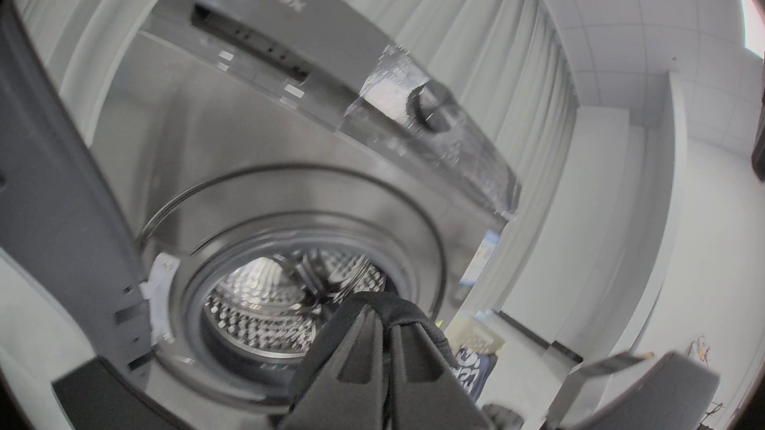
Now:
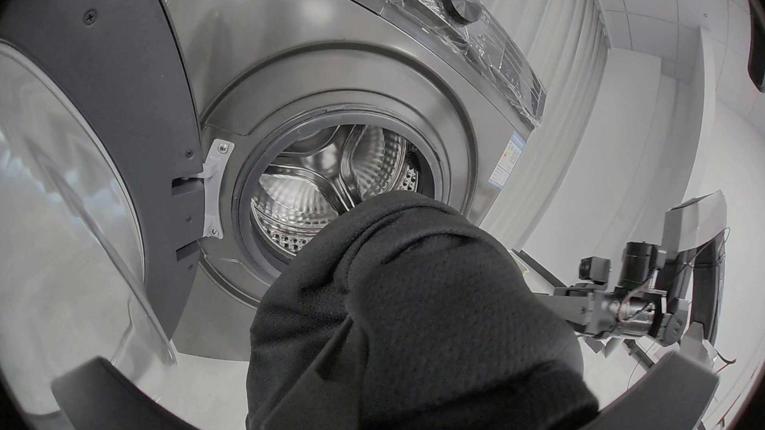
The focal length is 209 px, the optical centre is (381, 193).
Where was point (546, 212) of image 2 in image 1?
[524, 273]
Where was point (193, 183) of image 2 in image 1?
[136, 308]
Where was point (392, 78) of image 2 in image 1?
[354, 197]
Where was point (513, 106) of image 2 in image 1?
[487, 208]
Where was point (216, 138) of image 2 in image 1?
[160, 252]
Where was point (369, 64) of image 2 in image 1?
[327, 184]
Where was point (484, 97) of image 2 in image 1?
[455, 206]
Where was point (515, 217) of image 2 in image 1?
[493, 281]
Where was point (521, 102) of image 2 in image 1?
[496, 202]
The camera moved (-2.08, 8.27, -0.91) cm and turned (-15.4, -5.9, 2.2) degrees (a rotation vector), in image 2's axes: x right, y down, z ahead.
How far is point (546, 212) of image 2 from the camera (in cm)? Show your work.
Match in image 1: (524, 273)
Lens distortion: too large to triangulate
Depth ~ 192.6 cm
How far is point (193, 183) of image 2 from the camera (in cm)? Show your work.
Match in image 1: (136, 308)
Lens distortion: too large to triangulate
Depth ~ 15.5 cm
